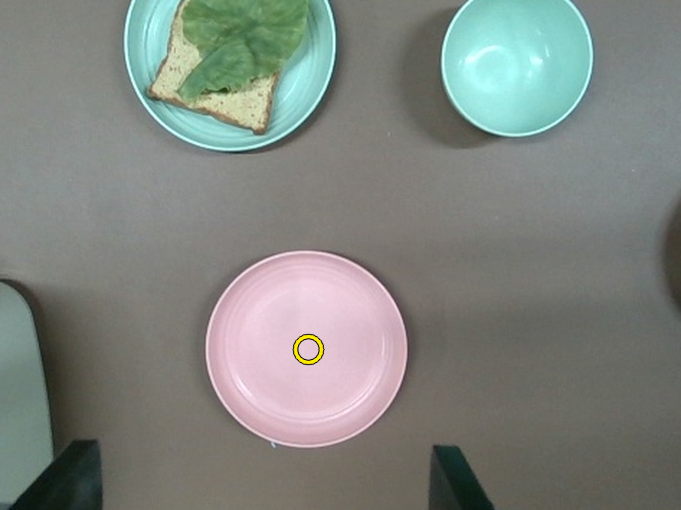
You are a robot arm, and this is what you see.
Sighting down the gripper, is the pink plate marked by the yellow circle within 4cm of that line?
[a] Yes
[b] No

[b]

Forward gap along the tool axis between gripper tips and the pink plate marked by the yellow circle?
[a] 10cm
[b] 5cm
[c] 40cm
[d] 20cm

[c]

